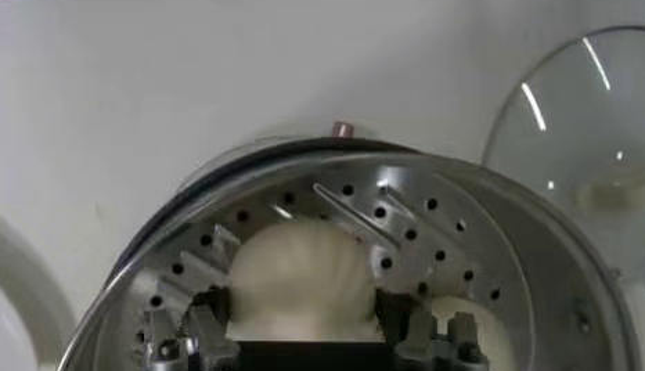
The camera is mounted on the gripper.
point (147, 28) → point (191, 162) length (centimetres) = 11.6
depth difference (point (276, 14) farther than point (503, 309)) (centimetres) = 7.9
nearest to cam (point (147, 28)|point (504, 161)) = point (147, 28)
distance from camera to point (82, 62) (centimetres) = 35.2
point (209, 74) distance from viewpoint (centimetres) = 37.7
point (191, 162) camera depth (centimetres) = 38.4
